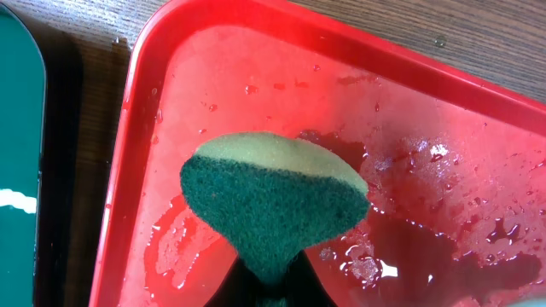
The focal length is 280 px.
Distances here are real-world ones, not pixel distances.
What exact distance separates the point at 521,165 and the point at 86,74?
0.280 m

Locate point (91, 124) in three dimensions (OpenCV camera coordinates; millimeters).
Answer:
(-101, -17, 151)

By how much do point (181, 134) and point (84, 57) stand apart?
61 millimetres

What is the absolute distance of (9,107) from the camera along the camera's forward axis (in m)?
0.141

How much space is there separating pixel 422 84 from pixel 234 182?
5.50 inches

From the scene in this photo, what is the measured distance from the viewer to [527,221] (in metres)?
0.207

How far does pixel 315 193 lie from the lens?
74mm

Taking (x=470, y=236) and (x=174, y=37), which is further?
(x=470, y=236)

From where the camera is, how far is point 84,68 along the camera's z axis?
143 millimetres

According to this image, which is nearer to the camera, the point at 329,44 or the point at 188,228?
the point at 329,44

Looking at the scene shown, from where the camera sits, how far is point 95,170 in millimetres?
159

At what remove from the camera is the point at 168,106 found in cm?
15.1

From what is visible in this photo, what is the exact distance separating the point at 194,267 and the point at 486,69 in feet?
0.743

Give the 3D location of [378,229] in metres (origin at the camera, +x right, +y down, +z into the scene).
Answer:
(0.072, 0.052, 0.193)

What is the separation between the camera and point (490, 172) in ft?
0.624

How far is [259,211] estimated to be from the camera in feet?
0.240

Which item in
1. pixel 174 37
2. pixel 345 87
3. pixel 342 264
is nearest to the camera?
pixel 174 37

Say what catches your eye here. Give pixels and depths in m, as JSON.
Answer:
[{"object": "wet tray", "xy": [444, 111], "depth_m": 0.172}, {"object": "green sponge", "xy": [273, 205], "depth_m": 0.073}]
